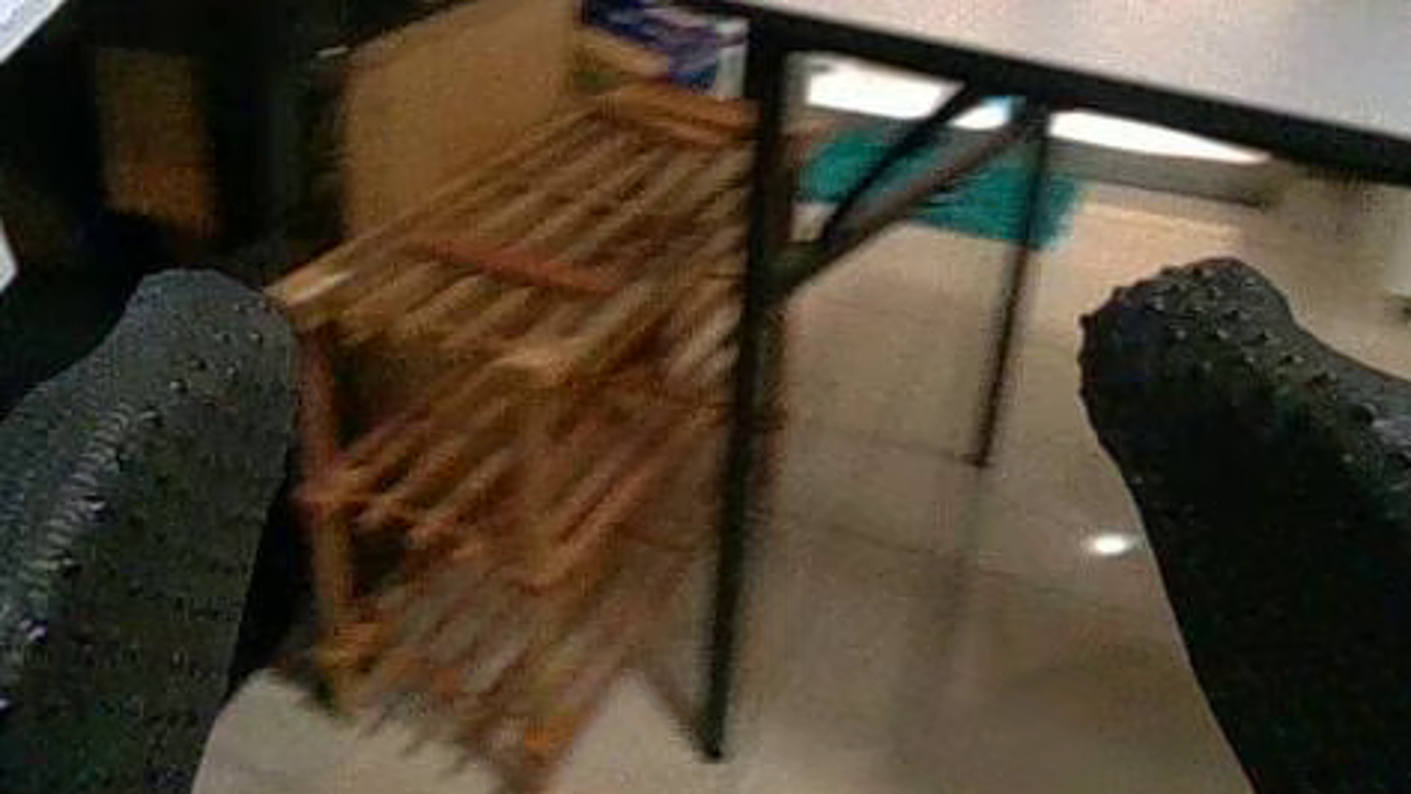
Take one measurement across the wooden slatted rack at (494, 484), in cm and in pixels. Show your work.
True size ≈ 55.7 cm
Endpoints: (476, 763), (517, 137)
Size in the image = √((517 - 476)² + (763 - 137)²) = 627 px
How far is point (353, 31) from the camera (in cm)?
95.6
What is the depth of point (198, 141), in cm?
90.6
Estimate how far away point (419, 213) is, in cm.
101.8
